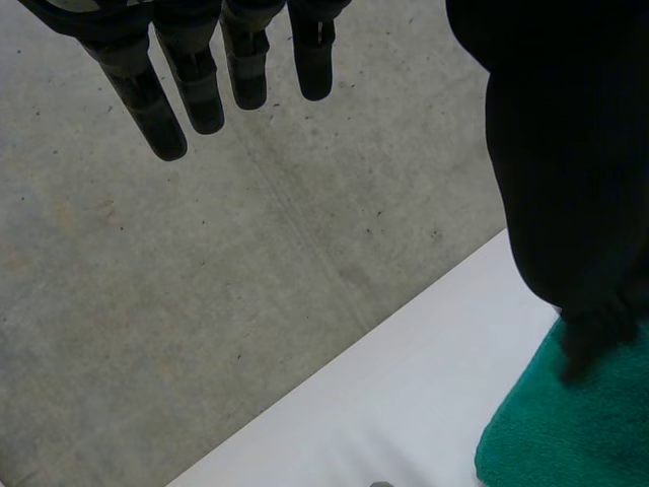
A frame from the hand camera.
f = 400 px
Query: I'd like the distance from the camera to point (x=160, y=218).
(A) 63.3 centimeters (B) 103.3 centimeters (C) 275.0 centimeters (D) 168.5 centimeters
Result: A
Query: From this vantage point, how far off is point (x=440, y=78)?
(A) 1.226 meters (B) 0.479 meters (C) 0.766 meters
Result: C
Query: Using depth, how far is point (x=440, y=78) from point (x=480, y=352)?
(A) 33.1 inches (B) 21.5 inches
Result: B
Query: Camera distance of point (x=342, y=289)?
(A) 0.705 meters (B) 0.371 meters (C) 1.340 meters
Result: A
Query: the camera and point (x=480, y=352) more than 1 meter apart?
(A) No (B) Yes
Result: A
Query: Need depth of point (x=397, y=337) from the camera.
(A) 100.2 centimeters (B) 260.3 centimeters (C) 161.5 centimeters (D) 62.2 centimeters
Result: D
